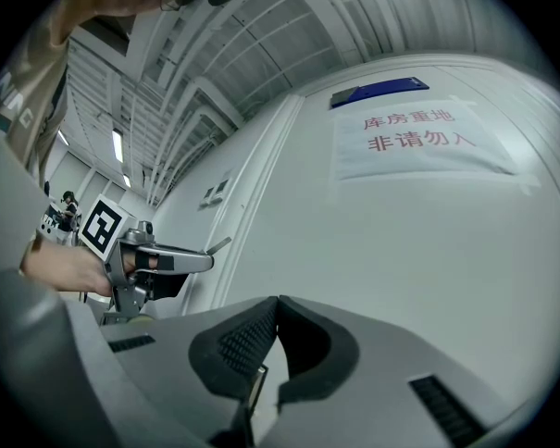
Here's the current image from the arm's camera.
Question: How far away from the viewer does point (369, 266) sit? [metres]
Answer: 0.132 metres

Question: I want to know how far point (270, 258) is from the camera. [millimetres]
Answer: 215 millimetres

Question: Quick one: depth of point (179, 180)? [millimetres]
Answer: 2214 millimetres

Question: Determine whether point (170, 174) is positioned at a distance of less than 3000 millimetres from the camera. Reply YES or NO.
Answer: YES

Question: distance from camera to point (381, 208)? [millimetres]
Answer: 150 millimetres

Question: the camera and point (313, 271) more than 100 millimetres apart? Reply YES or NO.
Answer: YES

